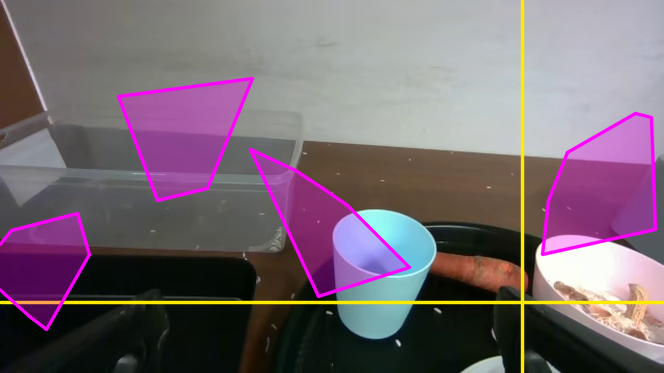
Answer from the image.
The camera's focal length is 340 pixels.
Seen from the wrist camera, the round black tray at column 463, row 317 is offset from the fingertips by 4.5 in to the right.
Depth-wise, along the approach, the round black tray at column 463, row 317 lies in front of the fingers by 5.7 in.
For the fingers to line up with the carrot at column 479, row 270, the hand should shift 5.4 in to the right.
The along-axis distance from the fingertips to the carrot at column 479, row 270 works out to 6.9 in.
